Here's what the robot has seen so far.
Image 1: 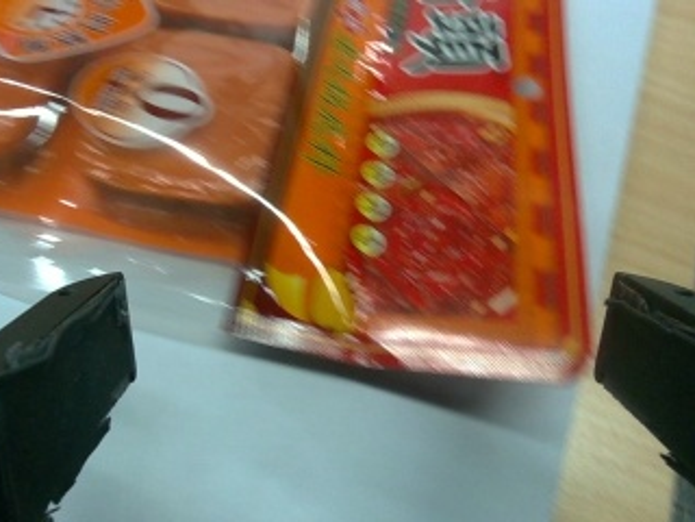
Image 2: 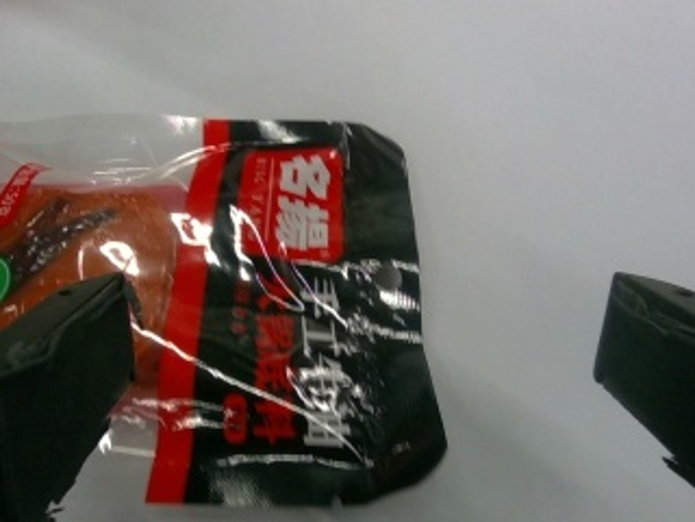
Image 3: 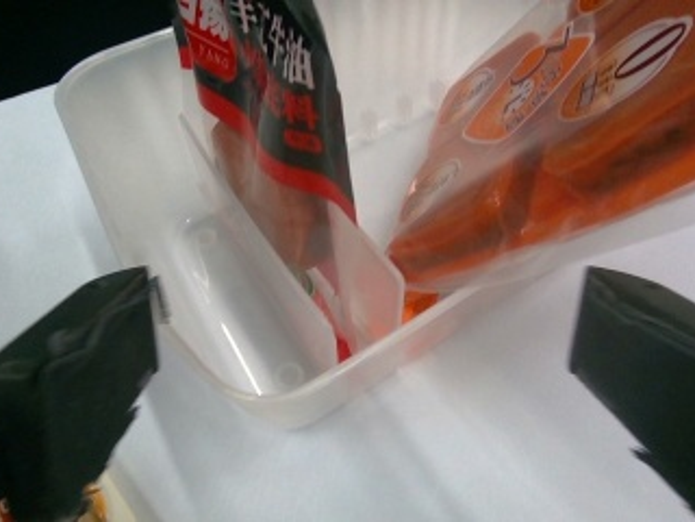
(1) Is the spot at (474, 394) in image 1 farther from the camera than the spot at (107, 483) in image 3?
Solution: nope
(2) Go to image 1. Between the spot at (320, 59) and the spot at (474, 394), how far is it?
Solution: approx. 11.5 centimeters
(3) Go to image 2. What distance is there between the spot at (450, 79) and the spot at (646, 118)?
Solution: approx. 7.6 centimeters
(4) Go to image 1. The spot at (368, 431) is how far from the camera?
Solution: approx. 13.1 centimeters
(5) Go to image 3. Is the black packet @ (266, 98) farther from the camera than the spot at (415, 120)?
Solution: nope
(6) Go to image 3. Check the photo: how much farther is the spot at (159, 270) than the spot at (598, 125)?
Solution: approx. 9.5 centimeters
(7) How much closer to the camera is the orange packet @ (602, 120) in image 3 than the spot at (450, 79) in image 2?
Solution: 5.8 centimeters
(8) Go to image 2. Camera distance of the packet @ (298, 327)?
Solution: approx. 12.2 centimeters
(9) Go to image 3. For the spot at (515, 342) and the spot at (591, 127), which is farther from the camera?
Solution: the spot at (515, 342)
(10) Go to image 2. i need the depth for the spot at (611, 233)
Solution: approx. 16.2 centimeters
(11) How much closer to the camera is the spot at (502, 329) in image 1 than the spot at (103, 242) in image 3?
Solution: 11.7 centimeters
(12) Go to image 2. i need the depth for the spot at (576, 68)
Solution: approx. 19.6 centimeters
